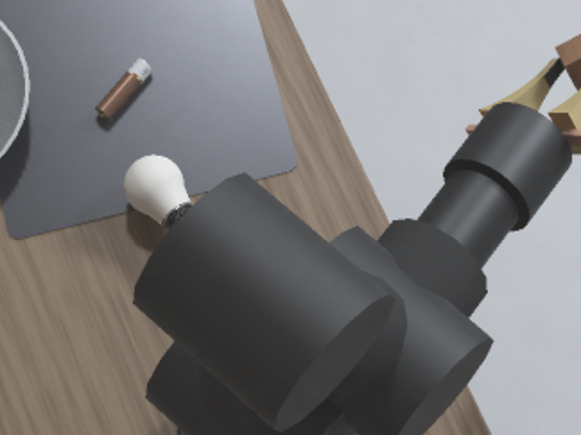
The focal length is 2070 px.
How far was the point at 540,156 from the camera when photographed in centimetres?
130.0

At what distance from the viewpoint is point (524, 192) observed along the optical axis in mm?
1290

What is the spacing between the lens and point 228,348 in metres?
1.089

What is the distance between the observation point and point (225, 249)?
3.573ft

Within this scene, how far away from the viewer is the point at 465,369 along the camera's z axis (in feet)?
4.062

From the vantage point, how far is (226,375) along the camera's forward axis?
1101 mm

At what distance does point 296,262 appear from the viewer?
3.575 feet

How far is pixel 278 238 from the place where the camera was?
109.6 cm
